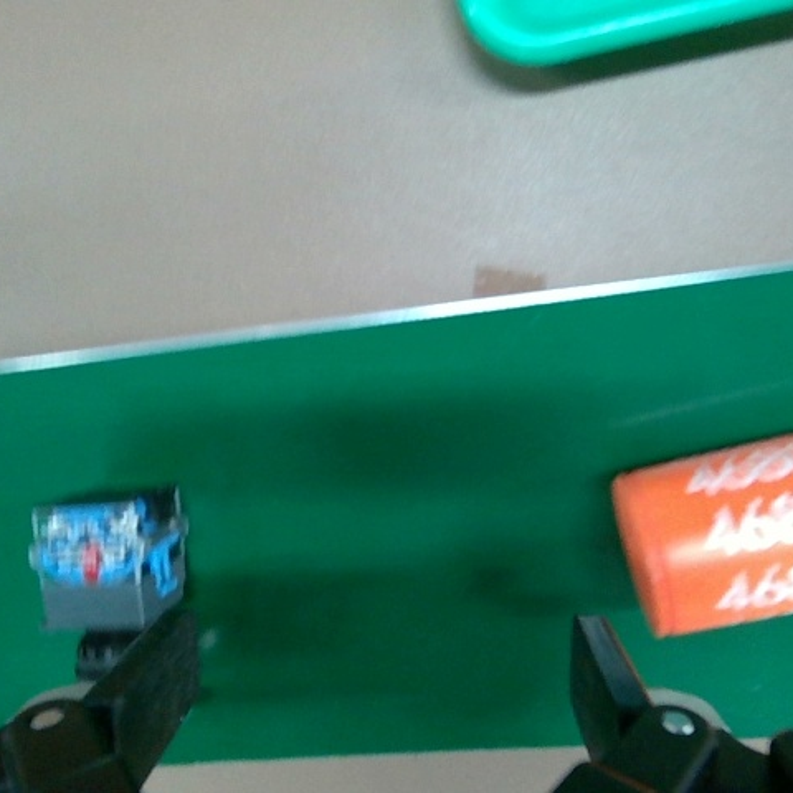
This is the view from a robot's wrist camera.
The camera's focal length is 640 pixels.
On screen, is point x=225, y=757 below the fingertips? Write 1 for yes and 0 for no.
1

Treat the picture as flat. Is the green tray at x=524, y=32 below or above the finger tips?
Above

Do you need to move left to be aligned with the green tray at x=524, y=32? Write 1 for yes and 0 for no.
0

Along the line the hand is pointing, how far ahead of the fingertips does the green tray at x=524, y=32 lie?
Approx. 8.3 cm

